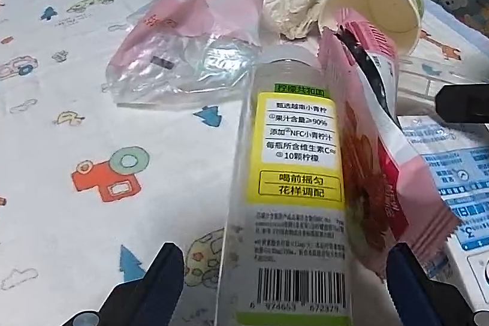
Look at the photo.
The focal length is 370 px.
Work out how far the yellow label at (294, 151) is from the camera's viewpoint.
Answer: 5.4 in.
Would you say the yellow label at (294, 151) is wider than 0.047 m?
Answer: No.
